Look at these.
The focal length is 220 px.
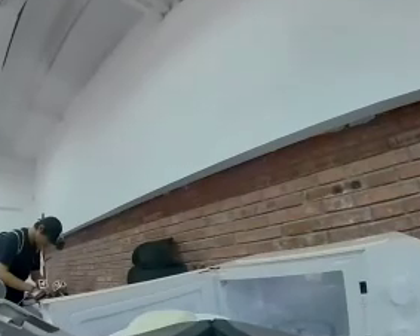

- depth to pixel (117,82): 1.92 m
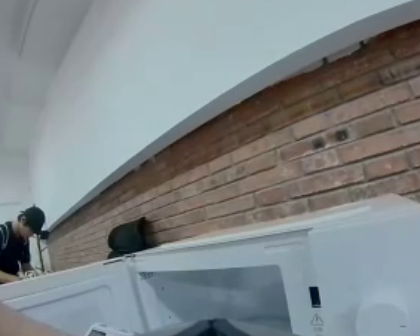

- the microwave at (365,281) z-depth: 0.13 m
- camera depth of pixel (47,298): 0.26 m
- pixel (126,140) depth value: 1.13 m
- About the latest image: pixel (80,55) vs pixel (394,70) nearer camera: Pixel (394,70)
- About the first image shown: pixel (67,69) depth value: 2.34 m
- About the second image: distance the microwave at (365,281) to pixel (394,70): 0.65 m
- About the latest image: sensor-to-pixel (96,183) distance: 1.40 m
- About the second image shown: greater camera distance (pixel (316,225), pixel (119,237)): Pixel (119,237)
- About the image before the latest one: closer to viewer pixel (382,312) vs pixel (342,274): Pixel (382,312)
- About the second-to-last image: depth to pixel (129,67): 1.82 m
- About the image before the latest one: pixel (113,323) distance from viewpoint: 0.29 m
